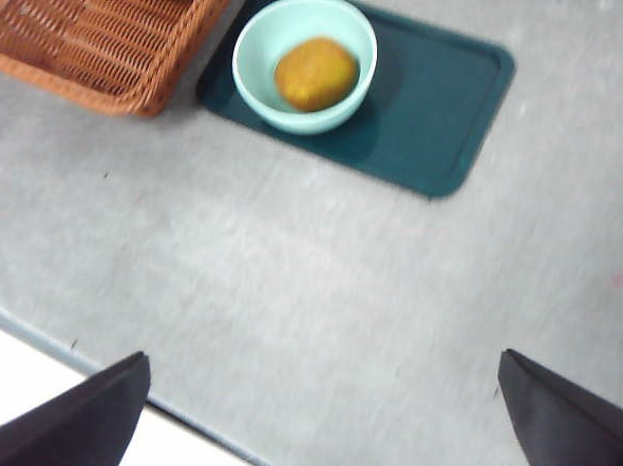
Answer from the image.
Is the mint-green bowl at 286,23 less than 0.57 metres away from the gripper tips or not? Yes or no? Yes
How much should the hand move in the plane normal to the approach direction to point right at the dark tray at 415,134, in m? 0.081 metres right, 0.016 metres up
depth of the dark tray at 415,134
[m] 0.423 metres
